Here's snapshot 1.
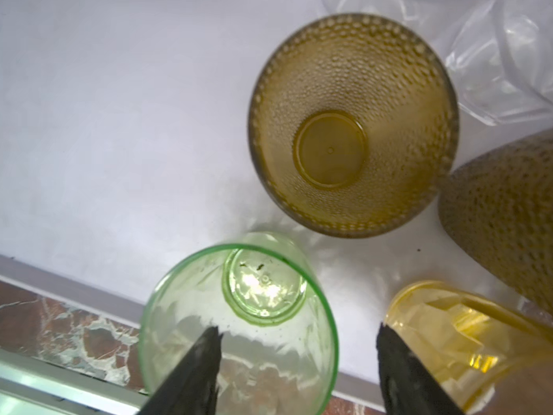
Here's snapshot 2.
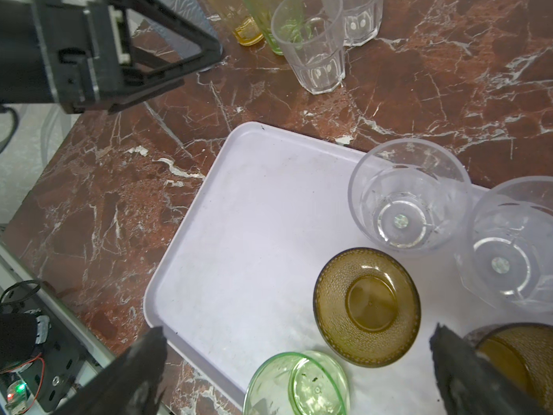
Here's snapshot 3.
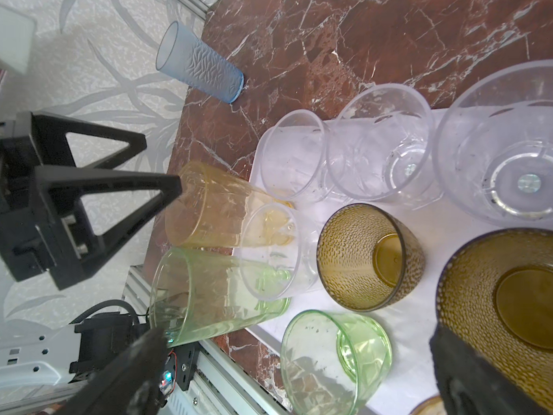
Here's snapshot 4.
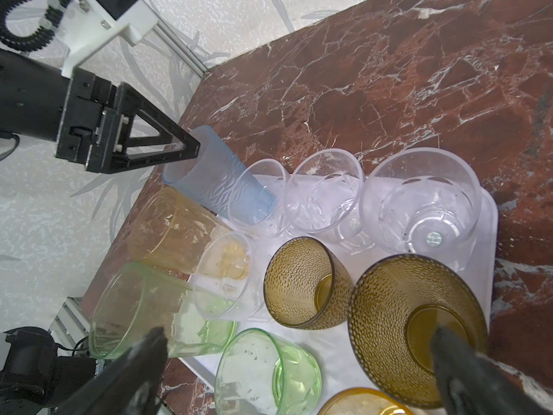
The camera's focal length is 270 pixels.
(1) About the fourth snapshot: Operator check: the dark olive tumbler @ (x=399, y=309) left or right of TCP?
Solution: From what I can see, right.
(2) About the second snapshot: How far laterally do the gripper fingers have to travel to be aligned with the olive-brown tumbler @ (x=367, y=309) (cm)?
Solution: Maybe 7.1 centimetres to the right.
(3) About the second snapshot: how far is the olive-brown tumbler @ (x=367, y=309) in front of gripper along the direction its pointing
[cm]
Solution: Around 11.7 centimetres to go.
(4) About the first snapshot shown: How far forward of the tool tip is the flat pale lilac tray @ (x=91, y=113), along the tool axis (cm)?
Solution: 11.8 centimetres ahead.
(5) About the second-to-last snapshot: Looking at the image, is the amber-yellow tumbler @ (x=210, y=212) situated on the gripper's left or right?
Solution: Left!
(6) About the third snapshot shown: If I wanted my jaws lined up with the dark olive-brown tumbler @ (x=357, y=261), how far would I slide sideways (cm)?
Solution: Should be 6.1 centimetres to the right.
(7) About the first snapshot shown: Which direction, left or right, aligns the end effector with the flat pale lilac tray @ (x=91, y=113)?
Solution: That's left.
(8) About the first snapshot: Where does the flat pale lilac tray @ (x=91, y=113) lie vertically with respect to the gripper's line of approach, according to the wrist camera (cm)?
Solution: 5.0 centimetres up relative to the gripper axis.
